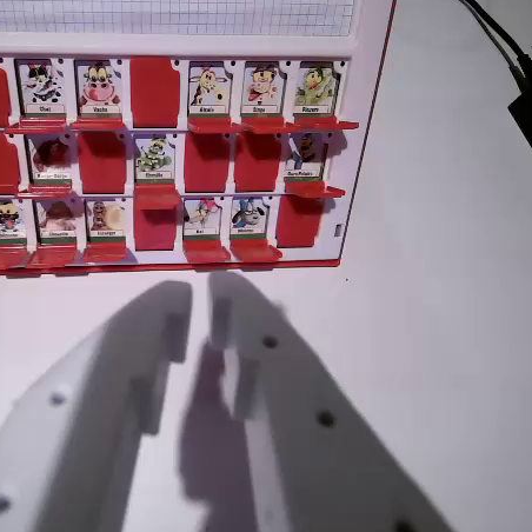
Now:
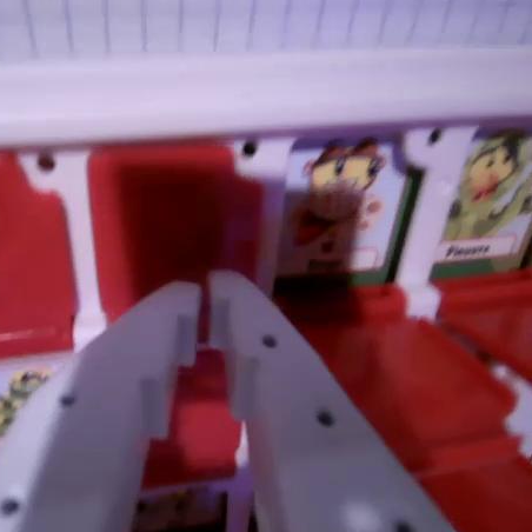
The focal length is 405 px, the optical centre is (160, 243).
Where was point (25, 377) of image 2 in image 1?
[154, 144]
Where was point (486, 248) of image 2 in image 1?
[317, 109]
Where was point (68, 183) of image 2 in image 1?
[182, 69]
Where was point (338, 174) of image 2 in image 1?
[261, 76]
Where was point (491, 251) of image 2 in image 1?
[319, 110]
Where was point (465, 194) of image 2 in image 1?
[305, 87]
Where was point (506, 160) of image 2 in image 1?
[318, 75]
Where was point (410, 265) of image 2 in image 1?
[285, 109]
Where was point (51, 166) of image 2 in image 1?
[178, 63]
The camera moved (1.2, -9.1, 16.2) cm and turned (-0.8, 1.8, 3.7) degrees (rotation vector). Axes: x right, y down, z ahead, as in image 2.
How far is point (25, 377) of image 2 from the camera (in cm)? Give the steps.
Match in image 1: (154, 144)
Lens distortion: small
Without the rotation = (154, 144) rotated by (0.8, -1.8, -3.7) degrees = (135, 139)
Parallax in y = 139 − 377 = -238 px
Pixels from centre = 139 − 243 = -104 px
Depth = (focal length × move down − pixels from centre × move ahead) ÷ parallax = (405 × (-9.1) − (-104) × 16.2) ÷ (-238) = (-3685.5 − (-1684.8)) ÷ (-238) = -2000.7 ÷ (-238) = 8.4 cm
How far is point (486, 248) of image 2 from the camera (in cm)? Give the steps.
Match in image 1: (317, 109)
Lens distortion: small
Without the rotation = (317, 109) rotated by (0.8, -1.8, -3.7) degrees = (294, 95)
Parallax in x = 294 − 486 = -192 px
Pixels from centre = 294 − 160 = 134 px
Depth = (focal length × move right − pixels from centre × move ahead) ÷ parallax = (405 × 1.2 − 134 × 16.2) ÷ (-192) = (486 − 2170.8) ÷ (-192) = -1684.8 ÷ (-192) = 8.8 cm
